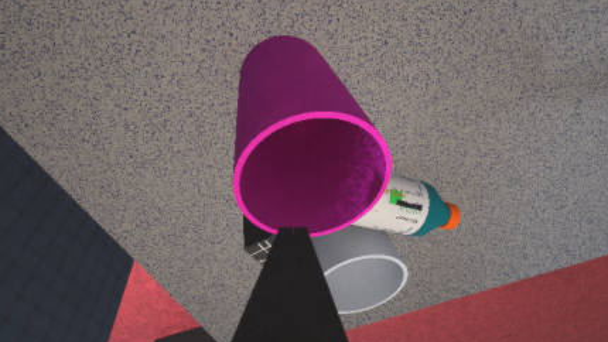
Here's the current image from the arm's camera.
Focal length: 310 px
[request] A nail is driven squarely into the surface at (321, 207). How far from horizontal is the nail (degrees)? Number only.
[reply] 1
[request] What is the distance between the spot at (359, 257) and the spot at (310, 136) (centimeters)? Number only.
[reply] 14
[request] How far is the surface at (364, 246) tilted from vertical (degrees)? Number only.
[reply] 2
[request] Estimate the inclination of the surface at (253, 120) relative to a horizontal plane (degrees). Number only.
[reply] 89
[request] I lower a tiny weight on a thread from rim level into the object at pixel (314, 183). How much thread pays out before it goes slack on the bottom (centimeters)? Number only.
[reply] 13
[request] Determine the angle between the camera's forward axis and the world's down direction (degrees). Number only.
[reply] 39
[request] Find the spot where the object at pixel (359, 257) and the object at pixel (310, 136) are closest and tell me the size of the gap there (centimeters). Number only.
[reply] 13
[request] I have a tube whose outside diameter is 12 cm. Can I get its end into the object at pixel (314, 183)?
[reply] Nope.
